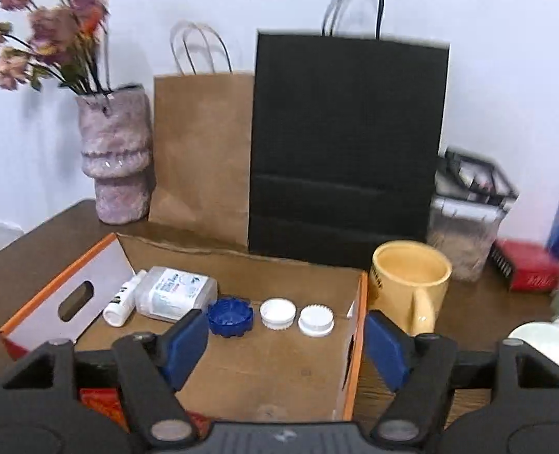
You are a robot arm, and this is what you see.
distance from camera to the open cardboard box at 265,363: 39 cm.
viewer distance to the white bowl at 555,349: 32 cm.
the small white dropper bottle at 124,298 depth value: 43 cm.
the blue ridged lid at 231,315 observed depth: 42 cm.
depth to pixel 36,171: 85 cm.
camera-to-black bag at 345,148 distance: 49 cm.
pixel 162,111 depth from viewpoint: 63 cm.
